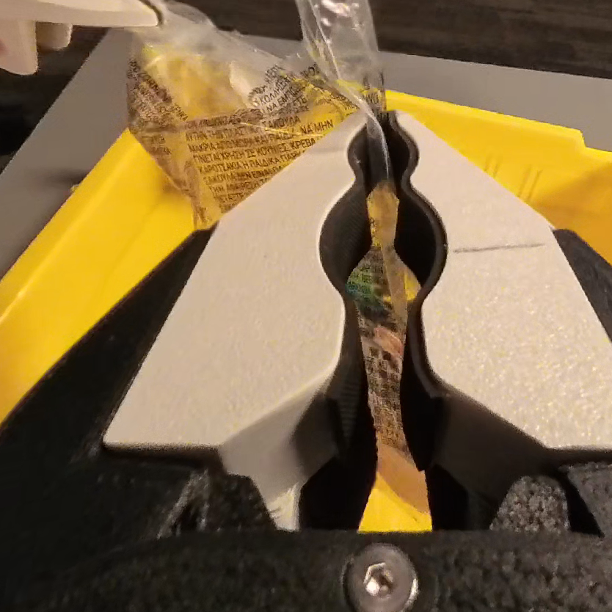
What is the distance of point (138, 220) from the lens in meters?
0.37

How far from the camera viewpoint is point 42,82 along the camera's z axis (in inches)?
59.30

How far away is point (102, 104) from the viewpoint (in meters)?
0.44

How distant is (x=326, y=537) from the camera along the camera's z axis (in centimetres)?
5.9

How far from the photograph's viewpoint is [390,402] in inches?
6.66

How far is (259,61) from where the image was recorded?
0.530 feet

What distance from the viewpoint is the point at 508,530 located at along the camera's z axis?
0.198 feet

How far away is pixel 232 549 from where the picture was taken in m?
0.06
